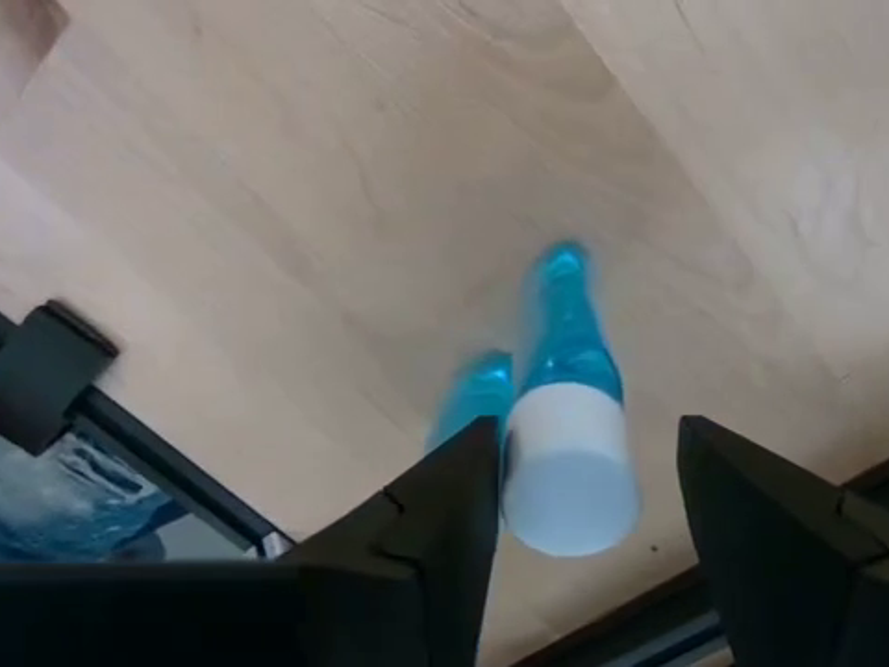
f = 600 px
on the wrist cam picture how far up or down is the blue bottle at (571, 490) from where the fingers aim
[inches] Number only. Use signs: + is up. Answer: -0.1
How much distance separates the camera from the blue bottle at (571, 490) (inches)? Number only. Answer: 3.8
